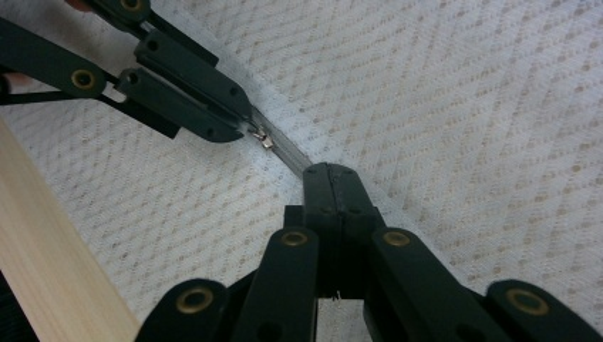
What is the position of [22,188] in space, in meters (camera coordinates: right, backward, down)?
(-0.137, -0.151, 0.009)

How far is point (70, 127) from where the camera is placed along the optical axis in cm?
14.4

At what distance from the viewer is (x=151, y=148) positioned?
131 mm

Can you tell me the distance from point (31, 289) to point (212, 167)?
10.6 cm

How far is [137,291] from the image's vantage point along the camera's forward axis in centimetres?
12.5

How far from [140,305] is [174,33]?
0.343 feet

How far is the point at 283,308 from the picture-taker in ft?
0.154

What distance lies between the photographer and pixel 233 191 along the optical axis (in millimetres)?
119

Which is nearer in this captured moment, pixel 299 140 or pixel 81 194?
pixel 299 140

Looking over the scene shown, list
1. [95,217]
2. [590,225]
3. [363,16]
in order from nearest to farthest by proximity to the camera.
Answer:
[590,225], [363,16], [95,217]

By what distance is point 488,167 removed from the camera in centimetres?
9.8

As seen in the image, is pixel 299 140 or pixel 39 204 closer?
pixel 299 140

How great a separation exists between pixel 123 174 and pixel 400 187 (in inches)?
4.51

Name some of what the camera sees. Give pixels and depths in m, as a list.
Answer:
- zipper tape (287,153): 0.115 m

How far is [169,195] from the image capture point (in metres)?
0.126

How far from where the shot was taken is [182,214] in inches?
4.87

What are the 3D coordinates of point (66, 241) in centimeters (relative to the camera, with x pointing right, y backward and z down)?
(-10.7, -13.9, 3.2)

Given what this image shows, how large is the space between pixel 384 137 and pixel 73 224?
5.55 inches
